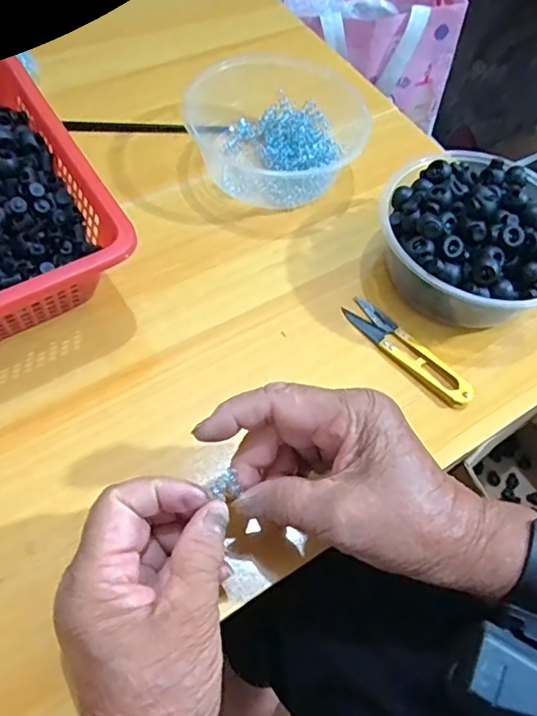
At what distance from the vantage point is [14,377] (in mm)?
354

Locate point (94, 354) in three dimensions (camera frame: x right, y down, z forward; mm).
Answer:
(-115, -3, 366)

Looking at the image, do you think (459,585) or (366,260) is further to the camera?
(366,260)

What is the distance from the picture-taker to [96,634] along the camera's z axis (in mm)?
220

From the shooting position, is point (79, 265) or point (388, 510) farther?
point (79, 265)

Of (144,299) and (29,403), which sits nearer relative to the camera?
(29,403)

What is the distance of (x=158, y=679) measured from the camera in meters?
0.216

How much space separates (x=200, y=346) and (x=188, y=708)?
21.6 cm

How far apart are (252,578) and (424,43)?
647 millimetres

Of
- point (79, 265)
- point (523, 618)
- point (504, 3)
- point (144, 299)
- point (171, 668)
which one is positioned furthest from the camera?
point (504, 3)

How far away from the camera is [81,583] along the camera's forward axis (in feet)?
0.756

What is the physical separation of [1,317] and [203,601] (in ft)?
0.672

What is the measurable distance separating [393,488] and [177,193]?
309mm

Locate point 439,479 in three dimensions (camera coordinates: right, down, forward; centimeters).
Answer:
(7.9, 5.6, 25.3)

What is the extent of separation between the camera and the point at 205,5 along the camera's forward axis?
58.0cm

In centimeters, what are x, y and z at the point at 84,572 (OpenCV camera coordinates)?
(-7.8, 9.1, 23.3)

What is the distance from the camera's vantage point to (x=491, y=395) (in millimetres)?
376

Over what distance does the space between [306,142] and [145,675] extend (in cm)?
39.9

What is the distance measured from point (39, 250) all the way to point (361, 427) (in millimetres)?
236

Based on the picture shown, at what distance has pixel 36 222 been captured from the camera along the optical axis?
0.354 metres

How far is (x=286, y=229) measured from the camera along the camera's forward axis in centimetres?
43.8

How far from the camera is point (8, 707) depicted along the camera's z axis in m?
0.261

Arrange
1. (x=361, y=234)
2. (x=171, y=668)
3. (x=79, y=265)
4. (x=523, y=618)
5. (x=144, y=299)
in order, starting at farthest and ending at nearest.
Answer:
(x=361, y=234) > (x=144, y=299) > (x=79, y=265) > (x=523, y=618) > (x=171, y=668)
